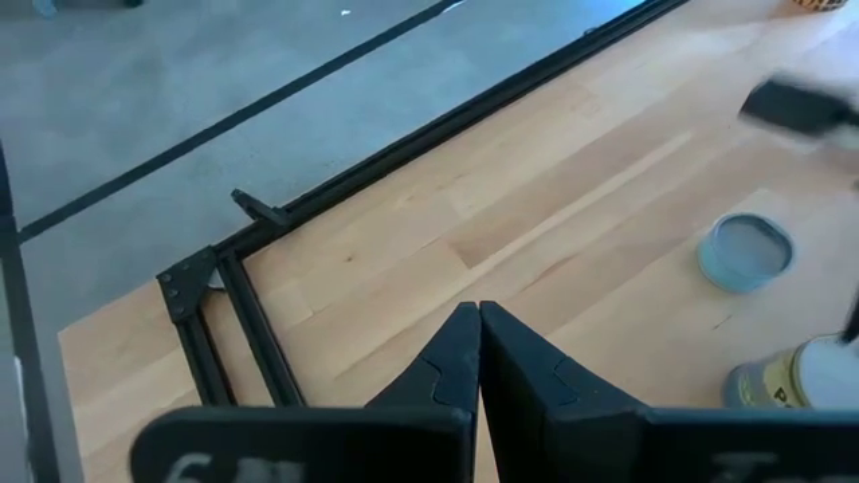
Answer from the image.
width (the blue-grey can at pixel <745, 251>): 74 mm
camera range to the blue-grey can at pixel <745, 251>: 378 mm
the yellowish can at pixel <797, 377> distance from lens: 266 mm
